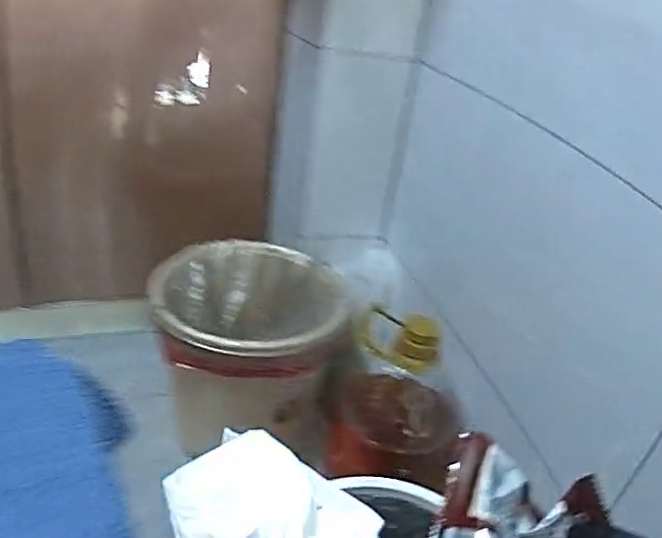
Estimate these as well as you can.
<question>What distance is the point at (252, 102) from the camera at? [cm]</question>
<answer>The depth is 100.4 cm.</answer>
<question>closer to camera: the point at (217, 94) or the point at (336, 537)?</question>
<answer>The point at (336, 537).</answer>
<question>distance from camera to the point at (148, 218)? [cm]</question>
<answer>It's about 104.8 cm away.</answer>
<question>Need the camera-distance difference: the point at (227, 190) minus the point at (472, 25). [cm]</question>
<answer>The point at (227, 190) sits 36.5 cm further back.</answer>
<question>Range to the point at (282, 147)? [cm]</question>
<answer>The depth is 102.5 cm.</answer>
<question>Any idea how far the point at (148, 218) is from the point at (217, 94)? [cm]</question>
<answer>They're about 25.3 cm apart.</answer>
<question>Can you measure the point at (282, 147) to the point at (336, 537)? [cm]</question>
<answer>They're about 94.5 cm apart.</answer>
